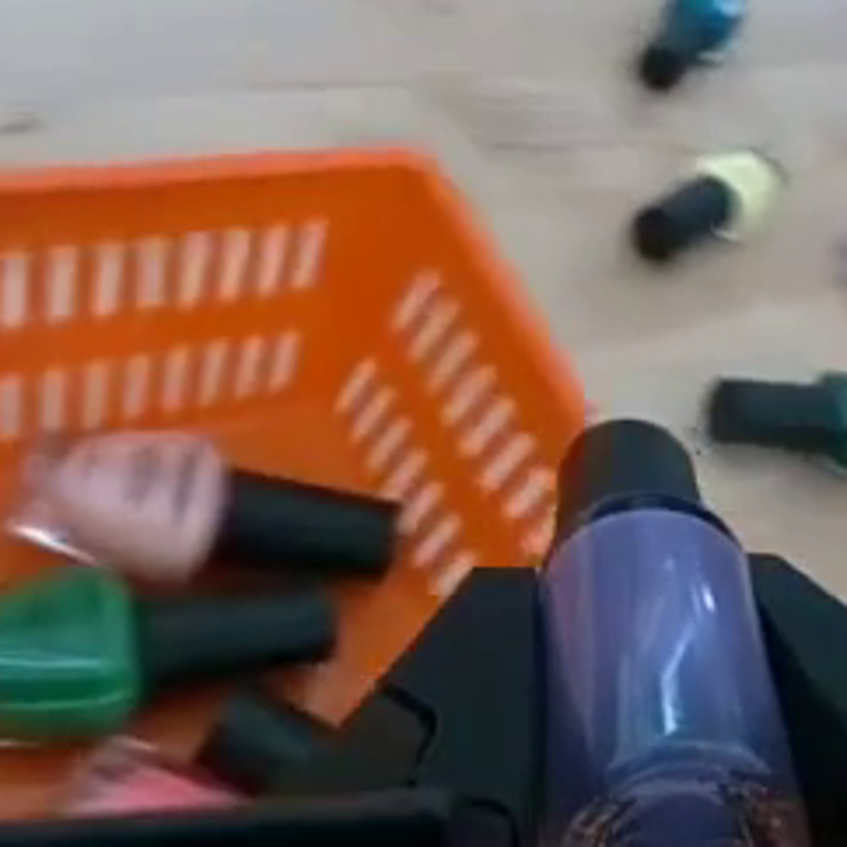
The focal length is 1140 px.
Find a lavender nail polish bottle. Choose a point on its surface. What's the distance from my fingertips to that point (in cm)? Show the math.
Where the fingertips would meet: at (643, 595), depth ≈ 11.0 cm
Lavender nail polish bottle: at (656, 684), depth ≈ 7.8 cm
Ahead = object depth - fingertip depth = 7.8 - 11.0 = -3.2 cm
Right of the fingertips ≈ -0.2 cm
Down from the fingertips ≈ 0.1 cm
Distance = sqrt(ahead^2 + right^2 + down^2) = sqrt((-3.2)^2 + (-0.2)^2 + 0.1^2) = 3.2 cm
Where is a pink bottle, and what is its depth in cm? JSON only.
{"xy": [155, 505], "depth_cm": 18.2}
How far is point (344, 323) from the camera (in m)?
0.214
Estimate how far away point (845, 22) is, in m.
0.454
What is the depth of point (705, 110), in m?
0.367
